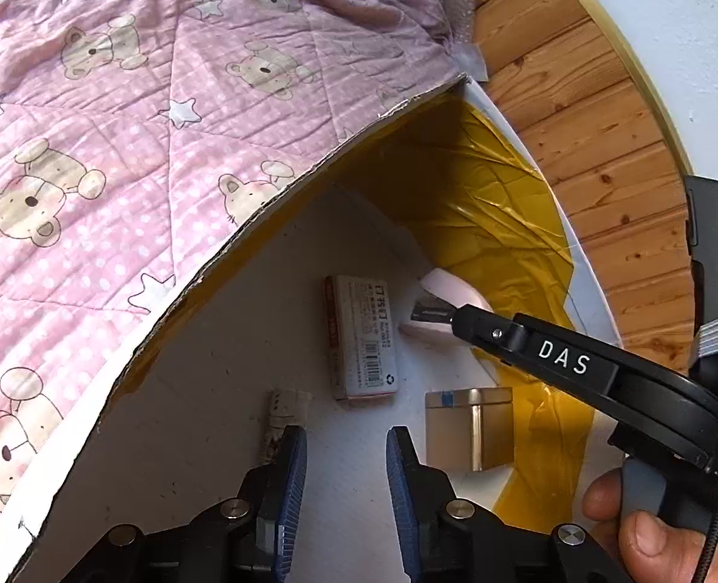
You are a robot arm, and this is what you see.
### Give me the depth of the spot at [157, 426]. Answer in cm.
Roughly 14.1 centimeters.

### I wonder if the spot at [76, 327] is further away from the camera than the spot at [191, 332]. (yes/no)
No.

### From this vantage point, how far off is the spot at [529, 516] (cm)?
Roughly 18.6 centimeters.

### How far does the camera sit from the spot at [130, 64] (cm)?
Roughly 17.4 centimeters.

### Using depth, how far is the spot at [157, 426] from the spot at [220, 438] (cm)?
Roughly 3.1 centimeters.

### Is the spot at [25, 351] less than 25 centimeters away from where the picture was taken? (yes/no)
Yes.

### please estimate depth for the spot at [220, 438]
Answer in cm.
Roughly 15.7 centimeters.

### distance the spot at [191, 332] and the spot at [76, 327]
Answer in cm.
Roughly 5.6 centimeters.

